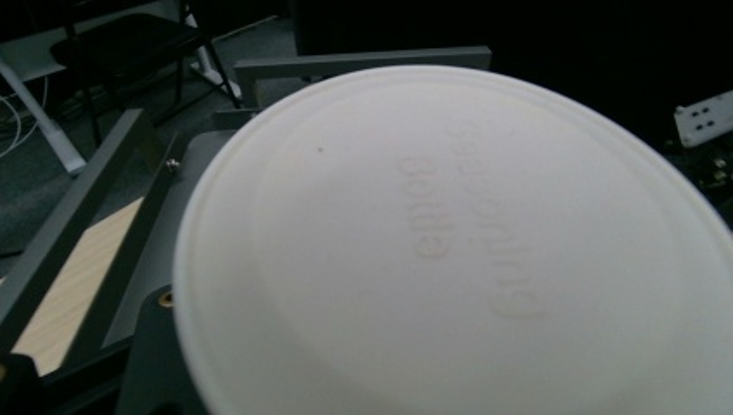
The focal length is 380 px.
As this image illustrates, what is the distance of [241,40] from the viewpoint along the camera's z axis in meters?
2.525

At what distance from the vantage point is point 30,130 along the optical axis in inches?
78.56

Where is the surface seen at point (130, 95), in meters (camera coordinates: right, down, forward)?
(-1.366, -0.647, 2.153)

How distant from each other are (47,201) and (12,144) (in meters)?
0.580

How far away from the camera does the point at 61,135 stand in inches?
73.45

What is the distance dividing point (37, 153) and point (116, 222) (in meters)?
2.038

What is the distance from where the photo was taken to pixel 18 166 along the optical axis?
1.804m

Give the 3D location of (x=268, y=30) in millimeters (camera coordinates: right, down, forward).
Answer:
(-691, -1254, 2636)

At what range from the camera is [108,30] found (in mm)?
1599

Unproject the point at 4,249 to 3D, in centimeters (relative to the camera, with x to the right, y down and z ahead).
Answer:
(-139.5, 16.1, 143.5)

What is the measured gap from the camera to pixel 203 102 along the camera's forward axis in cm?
209.6

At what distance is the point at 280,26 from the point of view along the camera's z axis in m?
2.678

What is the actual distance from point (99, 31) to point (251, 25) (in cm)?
121.5

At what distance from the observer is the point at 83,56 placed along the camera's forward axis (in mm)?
1461

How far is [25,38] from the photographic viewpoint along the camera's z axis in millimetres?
1667

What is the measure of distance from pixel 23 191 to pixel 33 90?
23.66 inches
